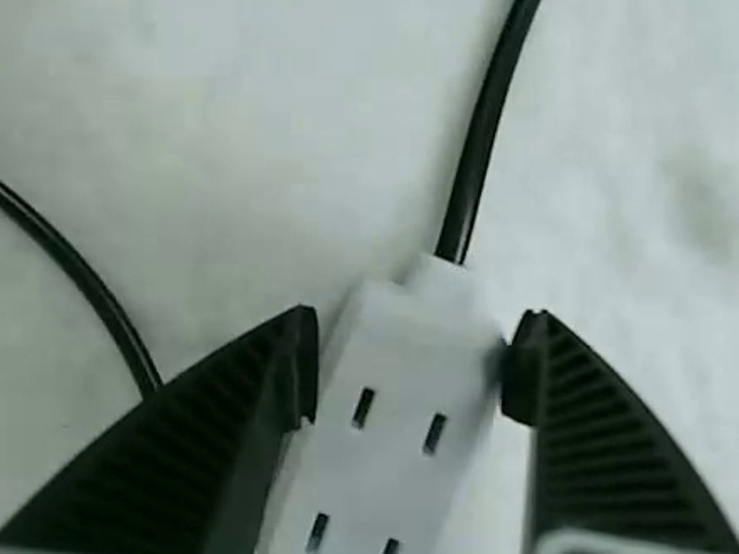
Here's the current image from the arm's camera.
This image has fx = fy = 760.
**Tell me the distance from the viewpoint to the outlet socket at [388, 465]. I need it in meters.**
0.133

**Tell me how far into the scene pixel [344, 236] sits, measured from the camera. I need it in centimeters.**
12.9

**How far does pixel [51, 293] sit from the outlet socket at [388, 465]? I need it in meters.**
0.067

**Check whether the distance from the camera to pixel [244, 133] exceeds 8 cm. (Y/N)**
Y.

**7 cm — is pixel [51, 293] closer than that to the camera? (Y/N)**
N.

